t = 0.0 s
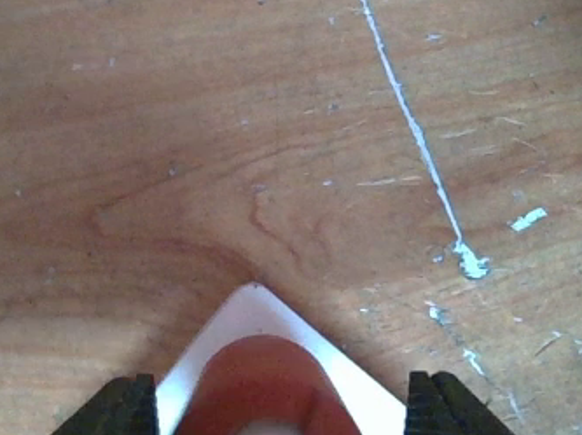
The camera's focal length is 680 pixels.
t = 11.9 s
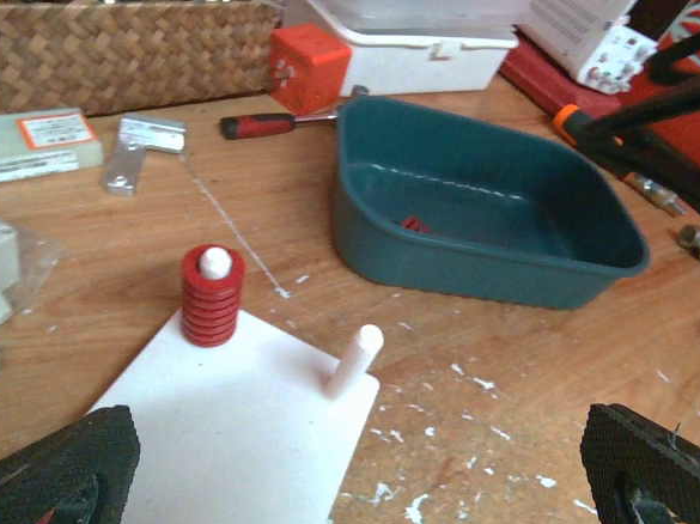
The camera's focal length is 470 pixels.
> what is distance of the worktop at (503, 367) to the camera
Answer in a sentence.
The distance between the camera and the worktop at (503, 367) comes out to 31.6 centimeters.
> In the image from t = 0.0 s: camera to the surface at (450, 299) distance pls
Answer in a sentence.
The estimated depth of the surface at (450, 299) from the camera is 17.4 centimeters.
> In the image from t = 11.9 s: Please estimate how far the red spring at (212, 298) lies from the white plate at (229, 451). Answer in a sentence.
The segment joining the red spring at (212, 298) and the white plate at (229, 451) has a length of 7.2 centimeters.
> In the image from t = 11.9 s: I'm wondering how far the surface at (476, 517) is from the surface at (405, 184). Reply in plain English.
Straight-line distance, the surface at (405, 184) to the surface at (476, 517): 27.1 centimeters.
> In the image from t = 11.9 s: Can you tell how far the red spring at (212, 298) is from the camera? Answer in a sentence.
From where the picture was taken, the red spring at (212, 298) is about 21.7 centimeters away.
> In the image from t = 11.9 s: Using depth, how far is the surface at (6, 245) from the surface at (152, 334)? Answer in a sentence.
The Euclidean distance from the surface at (6, 245) to the surface at (152, 334) measures 8.5 centimeters.
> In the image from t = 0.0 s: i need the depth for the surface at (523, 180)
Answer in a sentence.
Along the camera's viewing axis, the surface at (523, 180) is 17.8 centimeters out.
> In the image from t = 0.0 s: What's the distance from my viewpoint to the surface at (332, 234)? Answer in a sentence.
The z-distance from the camera to the surface at (332, 234) is 17.3 centimeters.
